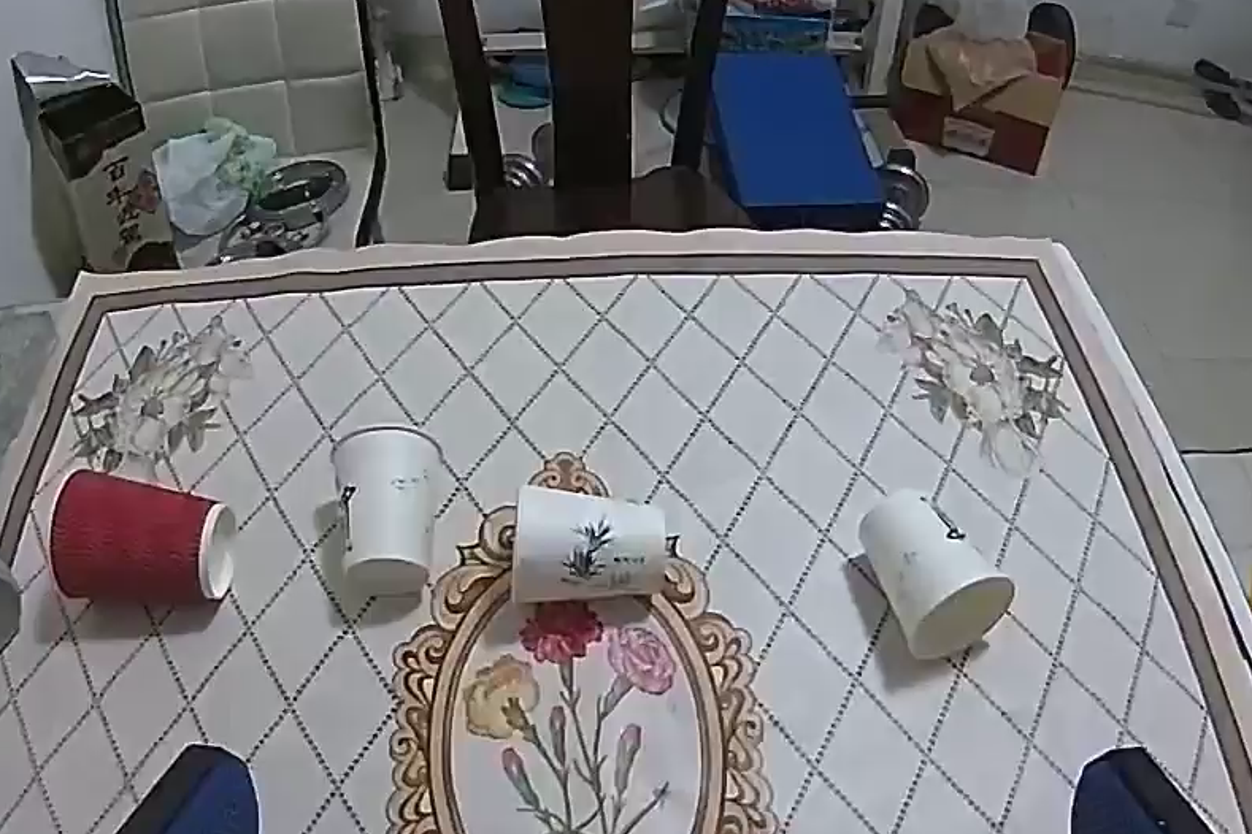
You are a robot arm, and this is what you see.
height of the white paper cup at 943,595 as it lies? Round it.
7 cm

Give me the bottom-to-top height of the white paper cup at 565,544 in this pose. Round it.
7 cm

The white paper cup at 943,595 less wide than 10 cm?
yes

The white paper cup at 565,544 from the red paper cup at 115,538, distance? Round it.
28 cm

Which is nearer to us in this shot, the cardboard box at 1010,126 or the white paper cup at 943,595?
the white paper cup

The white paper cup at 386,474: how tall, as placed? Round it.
7 cm

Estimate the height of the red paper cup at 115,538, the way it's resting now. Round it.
8 cm

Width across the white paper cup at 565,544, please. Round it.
6 cm

